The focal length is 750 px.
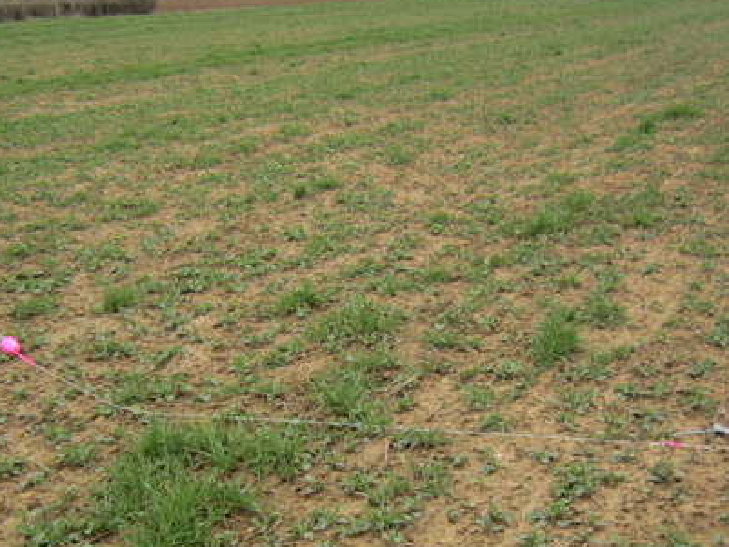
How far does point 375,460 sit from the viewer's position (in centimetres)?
307

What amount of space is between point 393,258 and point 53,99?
940 cm

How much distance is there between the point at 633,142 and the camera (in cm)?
793

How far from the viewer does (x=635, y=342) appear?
3871 mm

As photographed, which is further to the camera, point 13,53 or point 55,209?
point 13,53

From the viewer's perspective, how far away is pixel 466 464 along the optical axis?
301 cm

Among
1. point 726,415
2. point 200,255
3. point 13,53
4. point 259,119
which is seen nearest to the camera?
point 726,415

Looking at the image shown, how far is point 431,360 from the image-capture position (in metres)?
3.80

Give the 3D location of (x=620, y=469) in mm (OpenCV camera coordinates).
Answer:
(996, 762, 2898)

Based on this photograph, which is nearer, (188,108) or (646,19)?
(188,108)

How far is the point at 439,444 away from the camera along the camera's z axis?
3147mm

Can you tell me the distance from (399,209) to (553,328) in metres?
2.60

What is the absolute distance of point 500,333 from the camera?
4.05m

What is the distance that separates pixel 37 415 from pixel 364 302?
182cm

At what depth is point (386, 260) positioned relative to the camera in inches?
203

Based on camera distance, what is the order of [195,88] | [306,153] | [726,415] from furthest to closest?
[195,88], [306,153], [726,415]

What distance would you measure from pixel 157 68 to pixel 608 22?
1505cm

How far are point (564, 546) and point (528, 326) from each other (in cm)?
170

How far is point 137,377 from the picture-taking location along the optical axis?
12.3 ft

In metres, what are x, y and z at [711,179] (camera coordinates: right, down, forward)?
(3.10, -0.84, 6.57)

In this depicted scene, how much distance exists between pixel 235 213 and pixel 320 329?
2.47m

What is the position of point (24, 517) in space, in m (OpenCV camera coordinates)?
(-1.23, 0.88, 2.81)

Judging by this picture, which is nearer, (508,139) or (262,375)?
(262,375)
